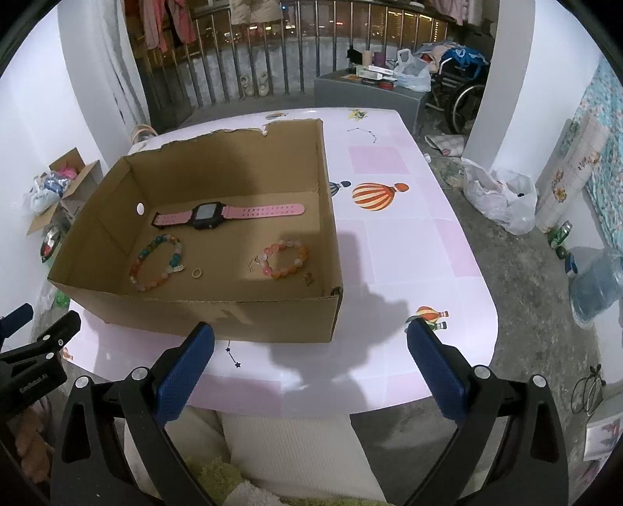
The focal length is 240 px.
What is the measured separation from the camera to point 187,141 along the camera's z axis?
0.242m

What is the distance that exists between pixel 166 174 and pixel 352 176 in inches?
10.45

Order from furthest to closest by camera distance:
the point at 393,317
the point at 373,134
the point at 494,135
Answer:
the point at 494,135 → the point at 373,134 → the point at 393,317

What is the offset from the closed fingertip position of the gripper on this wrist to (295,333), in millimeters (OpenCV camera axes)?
(-10, 18, 39)

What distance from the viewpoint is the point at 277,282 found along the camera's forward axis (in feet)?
0.772

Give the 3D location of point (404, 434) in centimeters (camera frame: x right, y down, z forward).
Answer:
(27.1, 49.9, 50.0)

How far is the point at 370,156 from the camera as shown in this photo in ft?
1.166

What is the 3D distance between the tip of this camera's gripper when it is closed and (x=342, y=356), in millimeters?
83

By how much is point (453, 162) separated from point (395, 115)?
92.6cm

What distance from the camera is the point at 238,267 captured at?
247 mm

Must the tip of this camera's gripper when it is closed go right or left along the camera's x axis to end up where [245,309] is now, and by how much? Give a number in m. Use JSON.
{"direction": "left", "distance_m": 0.036}

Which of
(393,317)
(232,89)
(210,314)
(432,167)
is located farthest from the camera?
(232,89)

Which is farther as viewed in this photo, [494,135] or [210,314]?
[494,135]

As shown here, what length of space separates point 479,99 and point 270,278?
169.9 cm

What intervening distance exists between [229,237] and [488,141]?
118.1 centimetres

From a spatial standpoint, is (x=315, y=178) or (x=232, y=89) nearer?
(x=315, y=178)

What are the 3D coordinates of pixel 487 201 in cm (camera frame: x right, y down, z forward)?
(79.6, -25.4, 82.6)

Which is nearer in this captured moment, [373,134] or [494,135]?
[373,134]

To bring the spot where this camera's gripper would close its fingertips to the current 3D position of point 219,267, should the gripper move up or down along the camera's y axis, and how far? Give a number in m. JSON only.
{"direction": "up", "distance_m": 0.027}

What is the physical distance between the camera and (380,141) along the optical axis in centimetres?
38.4

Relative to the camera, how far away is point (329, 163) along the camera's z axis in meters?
0.345

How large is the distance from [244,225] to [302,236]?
73mm

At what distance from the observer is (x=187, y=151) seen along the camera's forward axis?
0.827 feet

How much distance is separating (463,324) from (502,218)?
3.213 feet

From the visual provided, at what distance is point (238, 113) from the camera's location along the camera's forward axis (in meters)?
1.716

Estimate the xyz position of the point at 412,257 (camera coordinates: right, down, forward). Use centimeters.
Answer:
(11.5, -0.1, 24.7)

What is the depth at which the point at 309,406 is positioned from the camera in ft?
0.550
